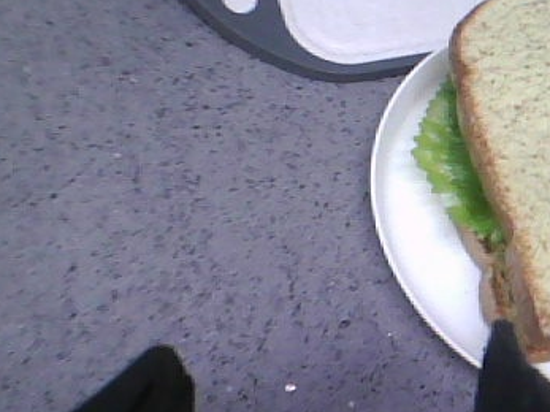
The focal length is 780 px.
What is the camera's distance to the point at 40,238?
31.8 cm

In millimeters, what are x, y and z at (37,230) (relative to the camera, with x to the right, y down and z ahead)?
(-93, 10, 319)

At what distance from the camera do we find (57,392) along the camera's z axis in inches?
11.50

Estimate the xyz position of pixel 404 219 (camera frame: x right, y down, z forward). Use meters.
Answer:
(0.054, 0.006, 0.322)

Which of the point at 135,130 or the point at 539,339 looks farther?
the point at 135,130

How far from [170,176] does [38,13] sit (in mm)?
101

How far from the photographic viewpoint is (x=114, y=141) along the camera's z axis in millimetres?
338

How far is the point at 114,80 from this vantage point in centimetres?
35.2

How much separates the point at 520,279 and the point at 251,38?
167 millimetres

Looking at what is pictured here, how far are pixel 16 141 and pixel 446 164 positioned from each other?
0.582ft

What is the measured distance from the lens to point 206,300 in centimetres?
30.9

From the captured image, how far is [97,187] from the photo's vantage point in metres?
0.329

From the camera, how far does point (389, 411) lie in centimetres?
29.2

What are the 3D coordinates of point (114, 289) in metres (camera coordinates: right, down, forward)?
(-0.062, 0.032, 0.310)

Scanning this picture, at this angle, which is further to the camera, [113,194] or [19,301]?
[113,194]

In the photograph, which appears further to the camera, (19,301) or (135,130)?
(135,130)

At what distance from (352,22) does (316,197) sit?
0.090m

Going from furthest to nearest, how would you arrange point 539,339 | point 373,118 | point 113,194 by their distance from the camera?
point 373,118, point 113,194, point 539,339

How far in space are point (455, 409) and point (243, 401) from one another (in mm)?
81

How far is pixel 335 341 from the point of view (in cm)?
30.3

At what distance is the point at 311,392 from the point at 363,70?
0.147 m

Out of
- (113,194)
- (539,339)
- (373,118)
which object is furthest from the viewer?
(373,118)

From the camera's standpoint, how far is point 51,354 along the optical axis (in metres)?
0.298
